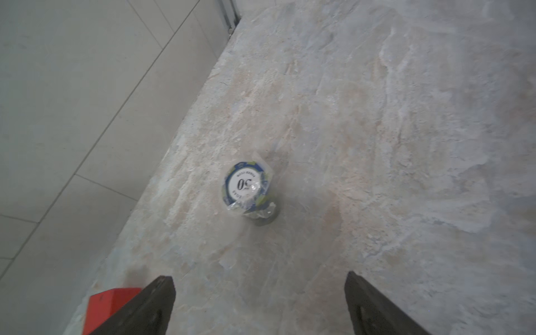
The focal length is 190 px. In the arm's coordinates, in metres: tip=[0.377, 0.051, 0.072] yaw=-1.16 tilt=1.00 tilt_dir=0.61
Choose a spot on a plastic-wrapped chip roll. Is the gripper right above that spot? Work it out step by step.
Plastic-wrapped chip roll: pixel (248, 187)
Where the gripper would land: (284, 281)
Offset right in the picture ≈ -0.014 m
Offset up in the picture ≈ 0.057 m
Picture right, in the arm's axes = (cos(yaw), sin(yaw)) = (cos(-1.16), sin(-1.16)) = (0.399, -0.917)
Picture up, in the arm's axes = (-sin(yaw), cos(yaw)) = (0.917, 0.399)
Move = offset right * picture right + offset up * picture up = -0.014 * (0.399, -0.917) + 0.057 * (0.917, 0.399) = (0.047, 0.036) m
New position = tip + move = (0.377, 0.051) + (0.047, 0.036) = (0.424, 0.087) m
Distance to move = sqrt(0.047^2 + 0.036^2) = 0.059 m
Lined up (within 0.02 m)? 0.059 >= 0.02, so no
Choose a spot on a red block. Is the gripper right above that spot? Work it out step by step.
Red block: pixel (113, 304)
Where the gripper would land: (284, 281)
Offset right in the picture ≈ -0.139 m
Offset up in the picture ≈ -0.015 m
Picture right, in the arm's axes = (cos(yaw), sin(yaw)) = (cos(-1.16), sin(-1.16)) = (0.399, -0.917)
Picture up, in the arm's axes = (-sin(yaw), cos(yaw)) = (0.917, 0.399)
Move = offset right * picture right + offset up * picture up = -0.139 * (0.399, -0.917) + (-0.015) * (0.917, 0.399) = (-0.069, 0.121) m
New position = tip + move = (0.377, 0.051) + (-0.069, 0.121) = (0.308, 0.172) m
Distance to move = sqrt((-0.069)^2 + 0.121^2) = 0.139 m
Lined up (within 0.02 m)? 0.139 >= 0.02, so no
